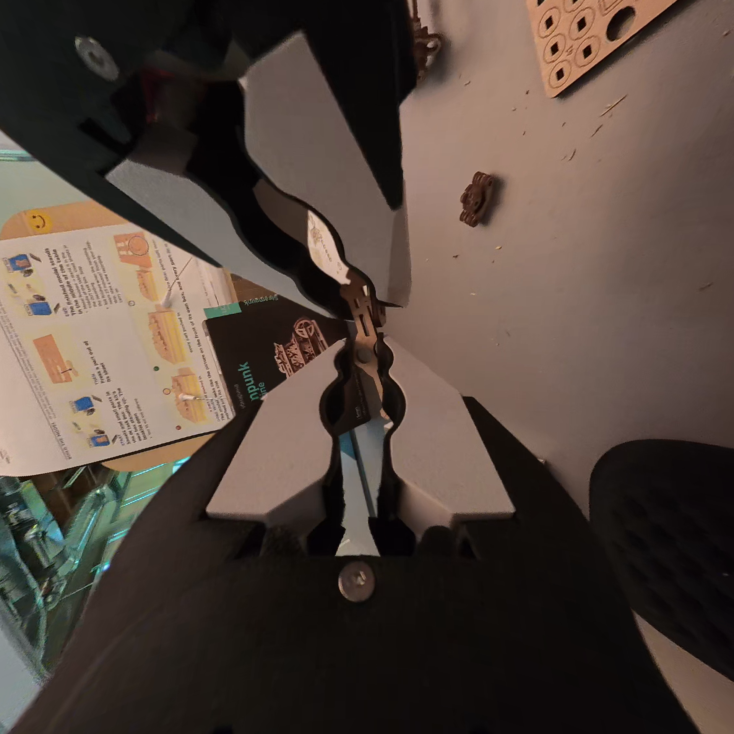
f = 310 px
What's nearer the camera in this picture, pixel <12, 463> or pixel <642, 237>?
Answer:
Pixel <642, 237>.
Depth of pixel <144, 95> from the viewer?
Answer:
Approx. 7.5 centimeters.
How far is pixel <12, 463> from pixel <453, 421>?
Answer:
Approx. 60.7 centimeters.
Which is nearest the camera out of pixel <453, 421> and pixel <416, 138>?
Answer:
Pixel <453, 421>.
